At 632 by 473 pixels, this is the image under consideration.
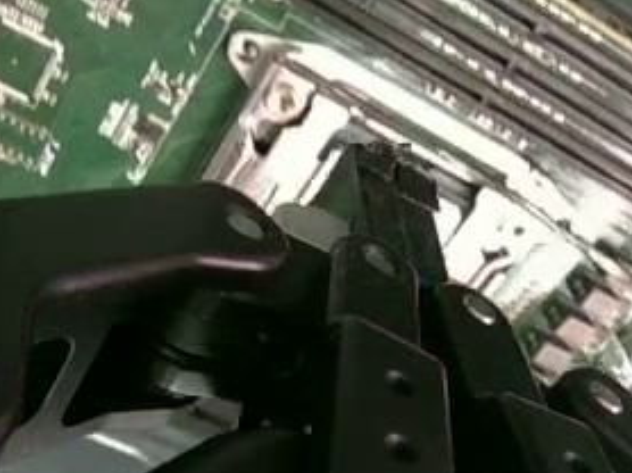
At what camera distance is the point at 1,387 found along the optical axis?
0.241 feet

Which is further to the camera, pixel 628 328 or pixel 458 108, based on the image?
pixel 628 328

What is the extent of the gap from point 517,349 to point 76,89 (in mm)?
134

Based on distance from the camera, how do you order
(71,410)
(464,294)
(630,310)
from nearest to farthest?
(71,410) < (464,294) < (630,310)

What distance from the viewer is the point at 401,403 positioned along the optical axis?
3.59 inches

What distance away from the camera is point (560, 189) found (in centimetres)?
23.3

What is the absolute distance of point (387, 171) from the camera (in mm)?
153

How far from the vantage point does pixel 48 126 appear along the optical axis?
21.8 cm

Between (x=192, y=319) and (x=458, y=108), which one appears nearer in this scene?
(x=192, y=319)

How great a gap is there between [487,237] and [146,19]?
101 millimetres

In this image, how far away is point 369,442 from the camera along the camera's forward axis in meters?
0.08

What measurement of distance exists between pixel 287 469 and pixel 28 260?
0.107ft

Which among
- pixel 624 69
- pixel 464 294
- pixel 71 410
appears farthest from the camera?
pixel 624 69

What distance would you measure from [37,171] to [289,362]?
135 mm

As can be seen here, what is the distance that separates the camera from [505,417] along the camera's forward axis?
0.10 meters

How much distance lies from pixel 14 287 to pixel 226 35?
0.14m

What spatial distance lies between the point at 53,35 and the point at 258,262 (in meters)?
0.12

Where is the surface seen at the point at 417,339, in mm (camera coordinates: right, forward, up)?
(12, 110, -13)

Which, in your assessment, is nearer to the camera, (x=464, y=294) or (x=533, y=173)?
(x=464, y=294)

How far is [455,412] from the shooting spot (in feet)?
0.35

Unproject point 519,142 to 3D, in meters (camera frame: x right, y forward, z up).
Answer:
(0.050, 0.225, 0.023)

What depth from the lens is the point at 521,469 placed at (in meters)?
0.09

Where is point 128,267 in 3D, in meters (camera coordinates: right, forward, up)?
(-0.020, 0.096, -0.003)
